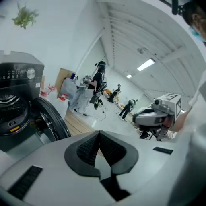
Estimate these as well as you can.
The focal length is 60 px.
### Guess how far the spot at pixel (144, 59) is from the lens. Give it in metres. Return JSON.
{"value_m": 1.89}

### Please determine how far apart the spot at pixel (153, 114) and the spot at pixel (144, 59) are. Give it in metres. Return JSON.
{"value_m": 2.94}

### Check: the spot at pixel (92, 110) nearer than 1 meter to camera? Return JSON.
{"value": false}

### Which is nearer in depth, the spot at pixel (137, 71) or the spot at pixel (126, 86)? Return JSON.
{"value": "spot at pixel (137, 71)"}

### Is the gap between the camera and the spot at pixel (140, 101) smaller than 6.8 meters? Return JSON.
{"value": true}

